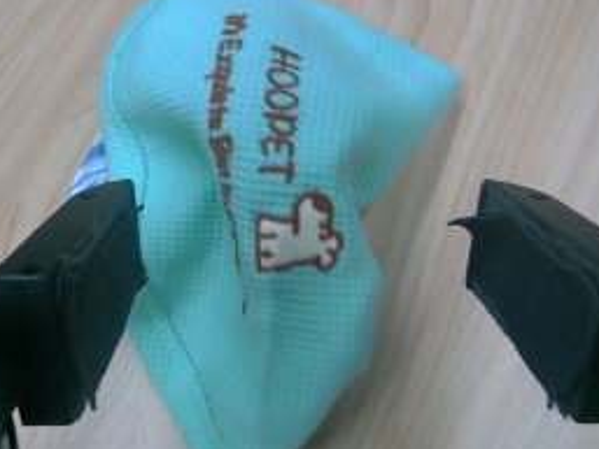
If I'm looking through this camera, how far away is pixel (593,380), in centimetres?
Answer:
approximately 7.7 cm
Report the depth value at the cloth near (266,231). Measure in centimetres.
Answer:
approximately 13.9 cm
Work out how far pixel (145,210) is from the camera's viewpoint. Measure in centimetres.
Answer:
approximately 16.8 cm
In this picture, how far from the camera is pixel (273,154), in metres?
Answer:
approximately 0.140 m
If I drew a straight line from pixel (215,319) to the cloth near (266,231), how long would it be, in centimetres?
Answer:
approximately 4.8 cm
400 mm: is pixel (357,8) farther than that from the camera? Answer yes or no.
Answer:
no
